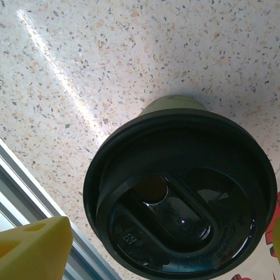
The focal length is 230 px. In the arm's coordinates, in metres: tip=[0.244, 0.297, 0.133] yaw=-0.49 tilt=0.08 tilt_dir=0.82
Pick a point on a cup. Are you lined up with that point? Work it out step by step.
Cup: pixel (179, 193)
Where the gripper would land: (171, 220)
Error right in the picture ≈ 0.003 m
Error up in the picture ≈ 0.014 m
Picture right, in the arm's axes = (cos(yaw), sin(yaw)) = (cos(-0.49), sin(-0.49)) = (0.882, -0.471)
Picture up, in the arm's axes = (-sin(yaw), cos(yaw)) = (0.471, 0.882)
Move = error right × picture right + error up × picture up = 0.003 × (0.882, -0.471) + 0.014 × (0.471, 0.882) = (0.009, 0.011) m
Target = tip + move = (0.244, 0.297) + (0.009, 0.011) = (0.253, 0.308) m
Distance to move = √(0.009² + 0.011²) = 0.014 m
Lined up (within 0.02 m)? 0.014 < 0.02, so yes
